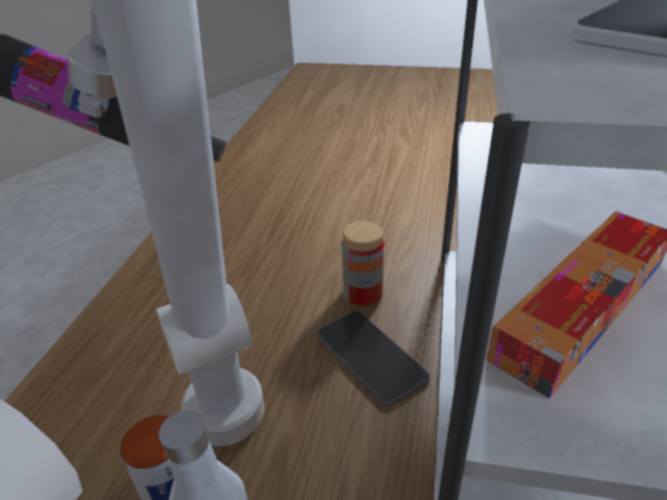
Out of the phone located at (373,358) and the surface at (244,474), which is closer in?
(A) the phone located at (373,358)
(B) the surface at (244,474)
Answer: (B)
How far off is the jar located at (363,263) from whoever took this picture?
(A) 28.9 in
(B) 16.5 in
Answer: (A)
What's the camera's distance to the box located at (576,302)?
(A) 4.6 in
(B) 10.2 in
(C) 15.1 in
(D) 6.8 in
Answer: (C)
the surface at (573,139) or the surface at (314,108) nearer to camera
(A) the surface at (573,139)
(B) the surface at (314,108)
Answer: (A)
